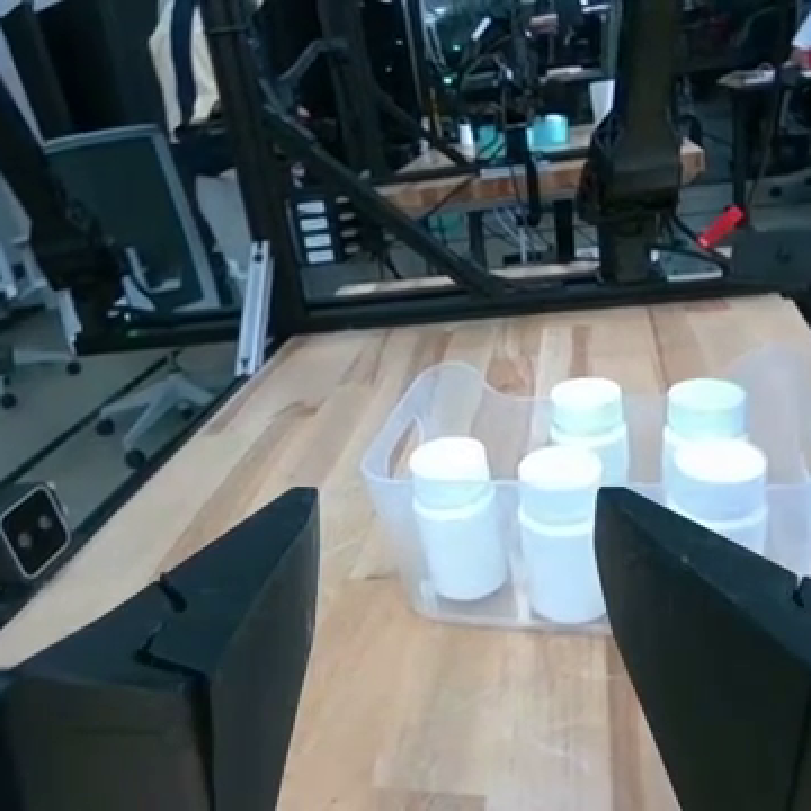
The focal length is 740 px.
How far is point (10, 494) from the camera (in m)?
0.425
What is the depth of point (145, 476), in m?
0.545
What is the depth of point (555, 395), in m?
0.317
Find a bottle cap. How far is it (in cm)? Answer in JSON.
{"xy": [706, 402], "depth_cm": 29.1}
